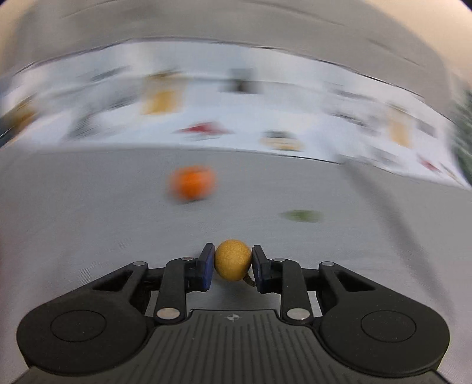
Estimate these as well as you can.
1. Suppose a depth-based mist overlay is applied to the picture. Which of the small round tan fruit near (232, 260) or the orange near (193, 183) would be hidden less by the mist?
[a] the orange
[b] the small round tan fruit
b
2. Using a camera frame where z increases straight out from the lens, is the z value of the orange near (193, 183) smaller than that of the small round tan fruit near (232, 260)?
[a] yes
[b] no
b
